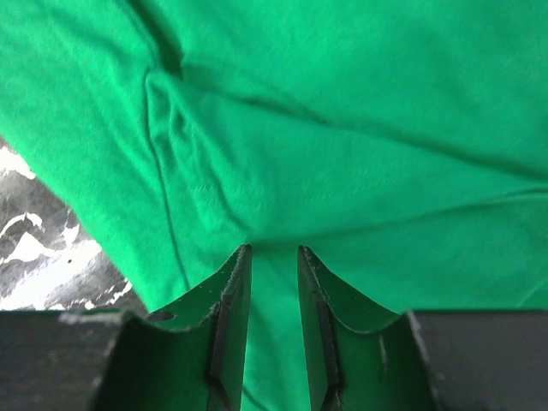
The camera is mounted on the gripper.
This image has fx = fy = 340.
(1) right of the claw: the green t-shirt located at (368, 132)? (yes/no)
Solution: Yes.
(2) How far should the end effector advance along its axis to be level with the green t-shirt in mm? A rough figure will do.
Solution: 29 mm.
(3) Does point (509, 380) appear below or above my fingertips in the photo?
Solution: Below.
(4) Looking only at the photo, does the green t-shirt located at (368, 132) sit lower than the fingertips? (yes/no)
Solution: No.
